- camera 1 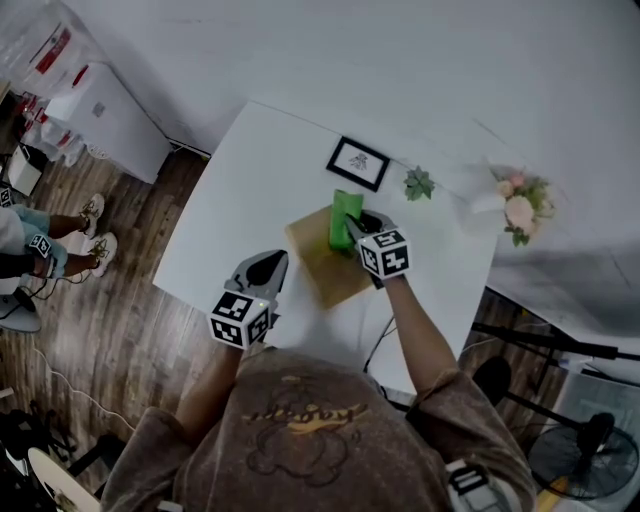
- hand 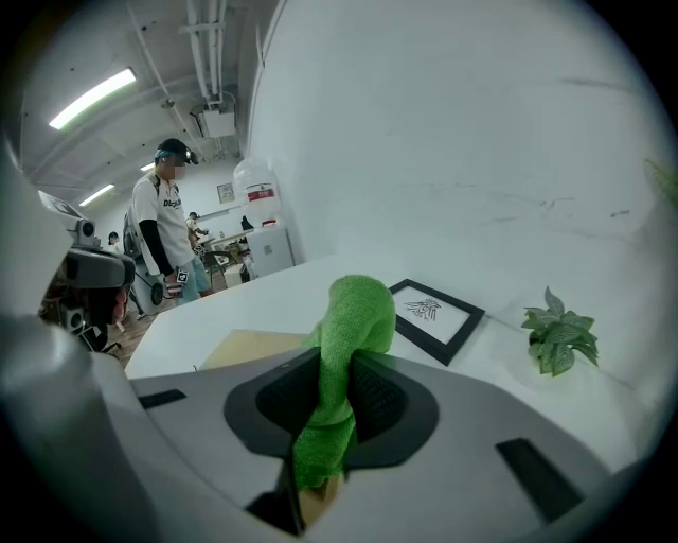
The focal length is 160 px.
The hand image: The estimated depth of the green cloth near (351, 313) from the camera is 0.100 m.
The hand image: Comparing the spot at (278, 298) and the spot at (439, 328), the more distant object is the spot at (278, 298).
